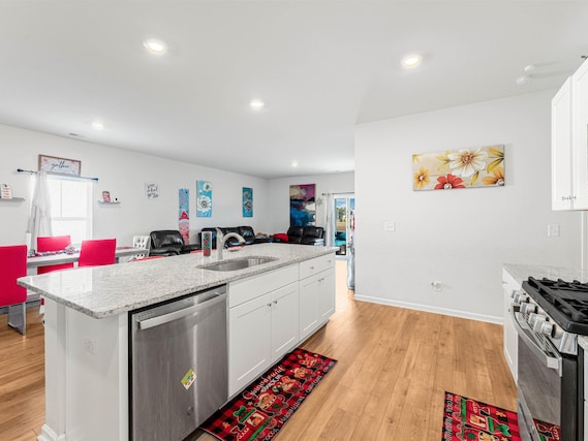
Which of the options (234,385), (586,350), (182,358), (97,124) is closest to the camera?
(586,350)

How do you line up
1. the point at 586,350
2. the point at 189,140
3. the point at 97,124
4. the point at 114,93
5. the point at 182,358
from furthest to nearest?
the point at 189,140 → the point at 97,124 → the point at 114,93 → the point at 182,358 → the point at 586,350

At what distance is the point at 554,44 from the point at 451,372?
2716 mm

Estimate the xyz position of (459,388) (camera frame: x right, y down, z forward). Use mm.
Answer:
(1193, 1219, 1930)

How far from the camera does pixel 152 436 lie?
47.5 inches

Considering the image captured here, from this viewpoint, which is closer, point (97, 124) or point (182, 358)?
point (182, 358)

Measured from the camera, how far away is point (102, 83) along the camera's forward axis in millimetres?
2577

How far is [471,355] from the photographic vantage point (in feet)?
7.84

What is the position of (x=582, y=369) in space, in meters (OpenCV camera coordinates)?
(0.96, 0.50, 0.90)

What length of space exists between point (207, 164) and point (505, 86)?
5910 mm

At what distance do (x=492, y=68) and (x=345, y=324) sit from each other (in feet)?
9.58

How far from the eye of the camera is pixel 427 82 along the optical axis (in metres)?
2.65

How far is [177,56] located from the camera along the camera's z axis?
218 cm

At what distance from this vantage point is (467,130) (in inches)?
127

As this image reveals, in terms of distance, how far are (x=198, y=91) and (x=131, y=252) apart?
2558 millimetres

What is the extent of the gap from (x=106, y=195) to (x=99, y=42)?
363cm

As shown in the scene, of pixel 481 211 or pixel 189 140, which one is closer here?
pixel 481 211

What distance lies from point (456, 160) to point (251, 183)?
250 inches

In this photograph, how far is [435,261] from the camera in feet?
11.2

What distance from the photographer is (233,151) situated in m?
5.35

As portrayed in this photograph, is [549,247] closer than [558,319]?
No

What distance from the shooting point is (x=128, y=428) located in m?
1.14

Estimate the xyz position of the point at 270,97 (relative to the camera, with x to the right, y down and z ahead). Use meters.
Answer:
(-0.27, -1.39, 2.98)
